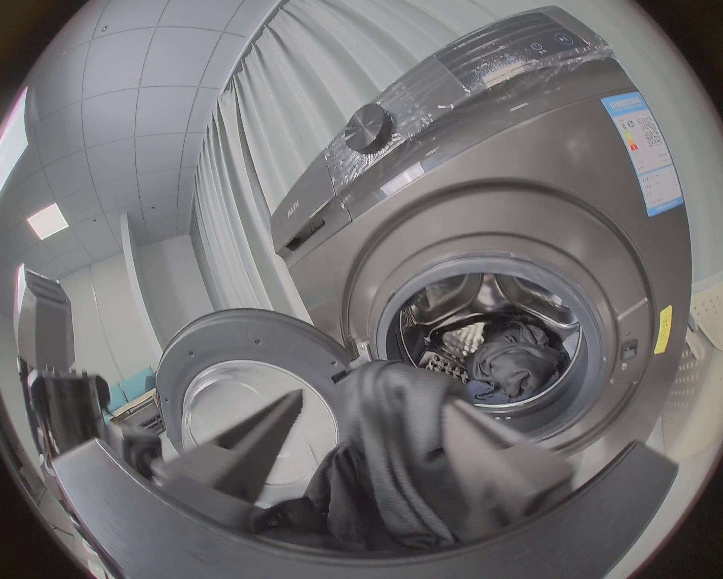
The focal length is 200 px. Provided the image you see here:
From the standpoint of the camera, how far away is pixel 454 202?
0.579 ft

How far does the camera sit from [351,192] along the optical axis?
0.755 ft

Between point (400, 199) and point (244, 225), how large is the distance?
1.302 metres

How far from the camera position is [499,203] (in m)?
0.151

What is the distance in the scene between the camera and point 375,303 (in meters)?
0.293

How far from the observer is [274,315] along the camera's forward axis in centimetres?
30.8

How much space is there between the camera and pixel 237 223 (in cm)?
119.3

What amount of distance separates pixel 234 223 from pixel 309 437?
4.757 ft

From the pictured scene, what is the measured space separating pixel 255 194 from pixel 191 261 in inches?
128.81

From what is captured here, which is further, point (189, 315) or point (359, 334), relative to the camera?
point (189, 315)

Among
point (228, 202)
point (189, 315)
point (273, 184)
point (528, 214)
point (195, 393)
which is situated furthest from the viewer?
point (189, 315)

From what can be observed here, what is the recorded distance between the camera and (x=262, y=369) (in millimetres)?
286

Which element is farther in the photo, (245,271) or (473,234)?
(245,271)

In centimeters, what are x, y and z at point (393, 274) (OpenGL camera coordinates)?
(4.1, 1.9, -25.8)

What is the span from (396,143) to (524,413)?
430 mm

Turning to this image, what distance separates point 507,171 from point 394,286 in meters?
0.184

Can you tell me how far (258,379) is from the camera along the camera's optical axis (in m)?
0.283

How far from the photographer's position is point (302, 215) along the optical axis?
295 mm

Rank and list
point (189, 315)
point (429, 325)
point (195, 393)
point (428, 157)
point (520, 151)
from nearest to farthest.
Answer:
1. point (520, 151)
2. point (428, 157)
3. point (195, 393)
4. point (429, 325)
5. point (189, 315)

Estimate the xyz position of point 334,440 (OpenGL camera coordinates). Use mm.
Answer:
(-52, -286, -312)

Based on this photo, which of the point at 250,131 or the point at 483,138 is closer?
the point at 483,138

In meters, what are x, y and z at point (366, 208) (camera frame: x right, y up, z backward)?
(0.005, 0.100, -0.230)

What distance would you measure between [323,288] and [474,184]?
0.274m
